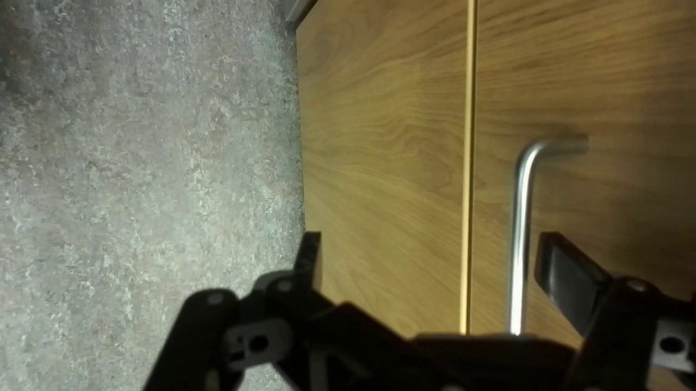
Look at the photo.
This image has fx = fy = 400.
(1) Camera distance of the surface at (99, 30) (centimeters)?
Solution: 74.2 centimeters.
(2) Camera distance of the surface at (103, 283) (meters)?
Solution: Estimated at 0.825 meters.
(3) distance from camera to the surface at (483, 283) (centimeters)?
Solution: Estimated at 24.1 centimeters.
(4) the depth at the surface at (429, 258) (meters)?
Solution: 0.305 meters from the camera.
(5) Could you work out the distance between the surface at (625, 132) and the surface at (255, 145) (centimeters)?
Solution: About 78.1 centimeters apart.
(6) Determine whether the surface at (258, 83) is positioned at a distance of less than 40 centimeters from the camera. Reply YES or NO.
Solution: NO
